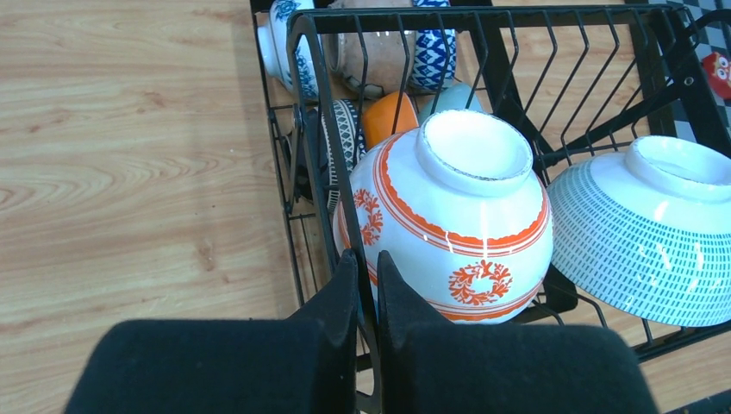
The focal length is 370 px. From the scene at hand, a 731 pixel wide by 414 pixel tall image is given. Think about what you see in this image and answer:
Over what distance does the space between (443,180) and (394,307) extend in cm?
7.4

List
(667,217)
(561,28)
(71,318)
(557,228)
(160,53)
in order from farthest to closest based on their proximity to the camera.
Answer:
(561,28)
(160,53)
(71,318)
(557,228)
(667,217)

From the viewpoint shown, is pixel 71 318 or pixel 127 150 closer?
pixel 71 318

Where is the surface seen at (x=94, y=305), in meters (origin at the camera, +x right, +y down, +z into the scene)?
(-0.261, 0.089, 0.345)

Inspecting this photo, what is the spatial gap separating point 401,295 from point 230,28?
456mm

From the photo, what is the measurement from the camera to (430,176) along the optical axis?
15.3cm

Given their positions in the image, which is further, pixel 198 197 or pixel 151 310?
pixel 198 197

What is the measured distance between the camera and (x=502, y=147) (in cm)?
16.2

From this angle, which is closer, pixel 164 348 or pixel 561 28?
pixel 164 348

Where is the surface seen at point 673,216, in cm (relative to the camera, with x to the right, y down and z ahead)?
(13.9, 0.3, 16.9)

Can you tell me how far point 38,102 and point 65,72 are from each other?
0.041m

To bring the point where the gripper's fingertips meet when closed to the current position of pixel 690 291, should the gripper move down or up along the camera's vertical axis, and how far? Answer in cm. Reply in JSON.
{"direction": "down", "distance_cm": 1.9}

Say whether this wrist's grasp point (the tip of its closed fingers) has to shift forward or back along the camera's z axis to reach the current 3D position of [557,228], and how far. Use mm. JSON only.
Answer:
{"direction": "forward", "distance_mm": 48}

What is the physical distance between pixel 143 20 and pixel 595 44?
63.7 cm

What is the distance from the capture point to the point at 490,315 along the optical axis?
15.8 cm

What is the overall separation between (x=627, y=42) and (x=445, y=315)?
67.0 centimetres

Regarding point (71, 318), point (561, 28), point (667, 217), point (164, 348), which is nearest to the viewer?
point (164, 348)

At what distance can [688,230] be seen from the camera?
167 millimetres

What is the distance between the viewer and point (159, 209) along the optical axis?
37.8cm

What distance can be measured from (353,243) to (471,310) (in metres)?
0.058

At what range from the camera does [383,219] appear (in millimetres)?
156

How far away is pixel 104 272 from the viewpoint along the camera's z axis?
35.3 centimetres

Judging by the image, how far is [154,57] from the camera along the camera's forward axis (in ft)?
1.355

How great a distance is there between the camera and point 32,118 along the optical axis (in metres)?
0.369

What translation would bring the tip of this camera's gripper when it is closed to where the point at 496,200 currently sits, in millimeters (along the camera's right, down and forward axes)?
(51, -23, 3)

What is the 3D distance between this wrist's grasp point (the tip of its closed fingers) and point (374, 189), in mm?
31

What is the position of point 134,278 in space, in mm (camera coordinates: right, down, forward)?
(-230, 65, 358)
